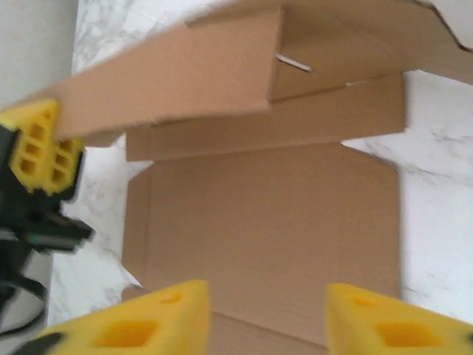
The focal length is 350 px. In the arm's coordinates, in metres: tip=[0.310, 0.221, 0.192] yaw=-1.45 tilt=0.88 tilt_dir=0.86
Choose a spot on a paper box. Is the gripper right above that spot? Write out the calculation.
Paper box: pixel (266, 214)
Where the gripper would land: (441, 256)
Gap right in the image ≈ -0.148 m
Gap up in the image ≈ 0.031 m
Image right, in the arm's axes = (cos(yaw), sin(yaw)) = (cos(-1.45), sin(-1.45)) = (0.121, -0.993)
Image up, in the arm's axes = (-sin(yaw), cos(yaw)) = (0.993, 0.121)
Move = gap right · image right + gap up · image up = -0.148 · (0.121, -0.993) + 0.031 · (0.993, 0.121) = (0.013, 0.151) m
Target = tip + move = (0.310, 0.221) + (0.013, 0.151) = (0.323, 0.372) m
Distance to move = √(0.013² + 0.151²) = 0.152 m
Lined up (within 0.02 m)? 0.152 ≥ 0.02, so no
